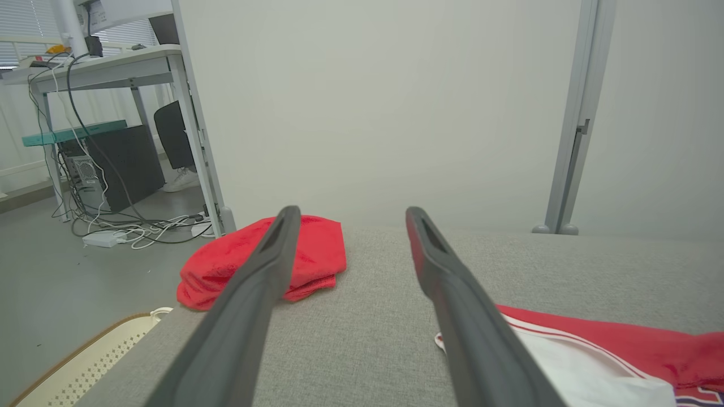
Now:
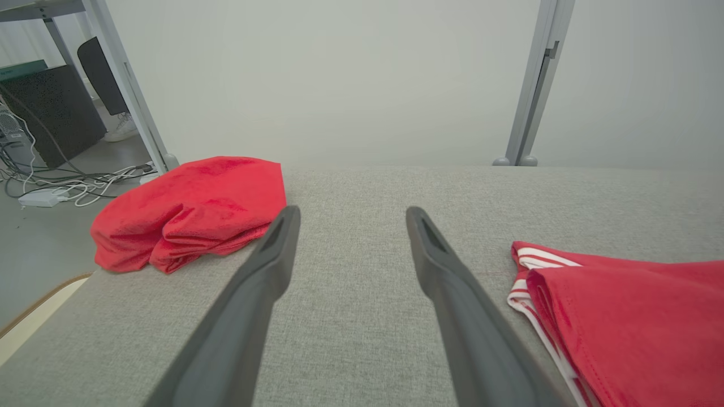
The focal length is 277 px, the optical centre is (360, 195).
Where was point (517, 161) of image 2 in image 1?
[557, 230]
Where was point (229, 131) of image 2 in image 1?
[282, 190]
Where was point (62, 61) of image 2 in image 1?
[139, 121]
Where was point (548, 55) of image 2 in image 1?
[580, 131]
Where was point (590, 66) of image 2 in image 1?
[622, 141]
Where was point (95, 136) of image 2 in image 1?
[154, 186]
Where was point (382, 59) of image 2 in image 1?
[424, 133]
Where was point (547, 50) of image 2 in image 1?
[579, 126]
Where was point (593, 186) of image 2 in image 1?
[635, 257]
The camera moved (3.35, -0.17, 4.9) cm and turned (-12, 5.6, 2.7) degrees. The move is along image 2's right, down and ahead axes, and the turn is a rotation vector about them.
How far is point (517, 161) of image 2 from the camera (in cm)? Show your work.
Match in image 1: (557, 230)
Lens distortion: small
Without the rotation = (557, 230) rotated by (12, -5.6, -2.7) degrees = (519, 163)
Parallax in x = 519 - 517 = 2 px, too small to triangulate
Estimated depth ~ 71.7 cm
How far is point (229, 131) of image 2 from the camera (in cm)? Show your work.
Match in image 1: (282, 190)
Lens distortion: small
Without the rotation = (282, 190) rotated by (12, -5.6, -2.7) degrees = (248, 134)
Parallax in x = 248 - 229 = 19 px
Pixels from centre = 248 - 360 = -112 px
Depth = (focal length * move right - pixels from centre * move ahead) / parallax = (277 * 3.35 - (-112) * 4.9) / 19 = (927.95 - (-548.8)) / 19 = 1476.75 / 19 = 77.7 cm
